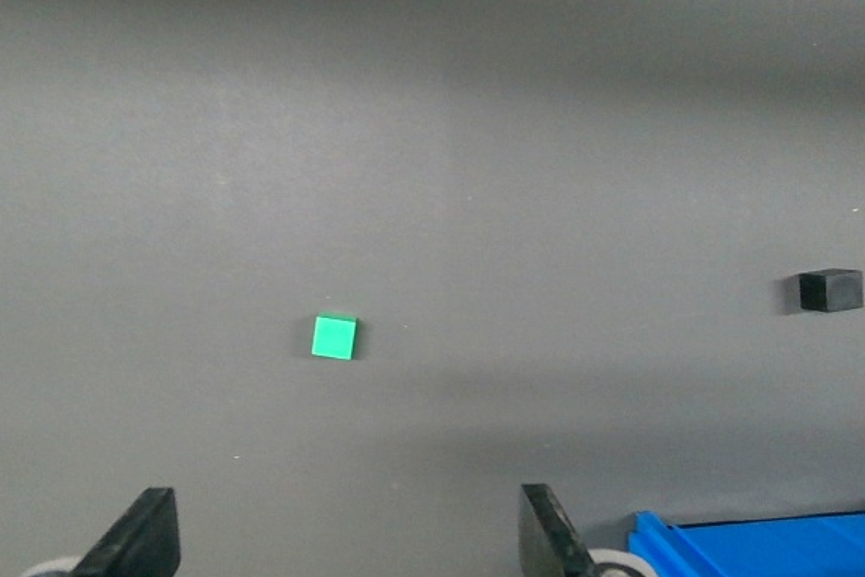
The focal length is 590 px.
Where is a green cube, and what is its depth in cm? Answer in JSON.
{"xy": [333, 336], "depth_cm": 55.1}
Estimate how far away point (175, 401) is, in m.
0.570
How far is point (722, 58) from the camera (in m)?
0.549
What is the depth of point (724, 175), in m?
0.560
